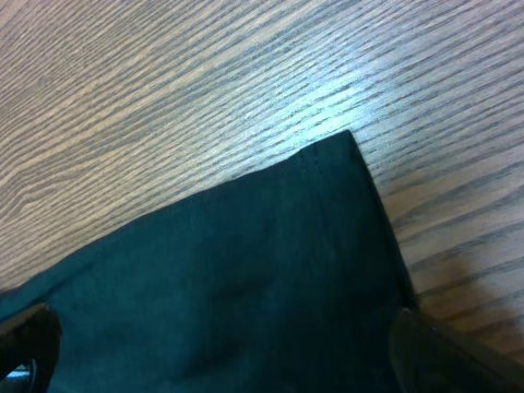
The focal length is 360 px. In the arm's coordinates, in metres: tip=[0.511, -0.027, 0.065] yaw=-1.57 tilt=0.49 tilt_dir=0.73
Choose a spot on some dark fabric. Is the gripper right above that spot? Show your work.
Dark fabric: pixel (238, 295)
Going straight down, the gripper lands at: (276, 262)
Gap right in the image ≈ -0.018 m
Gap up in the image ≈ -0.018 m
Image right, in the arm's axes = (cos(yaw), sin(yaw)) = (cos(-1.57), sin(-1.57)) = (0.001, -1.000)
Image up, in the arm's axes = (-sin(yaw), cos(yaw)) = (1.000, 0.001)
Move = gap right × image right + gap up × image up = -0.018 × (0.001, -1.000) + (-0.018) × (1.000, 0.001) = (-0.018, 0.018) m
New position = tip + move = (0.511, -0.027) + (-0.018, 0.018) = (0.493, -0.009) m
Distance to move = √((-0.018)² + 0.018²) = 0.025 m
Lined up (within 0.02 m)? 0.025 ≥ 0.02, so no
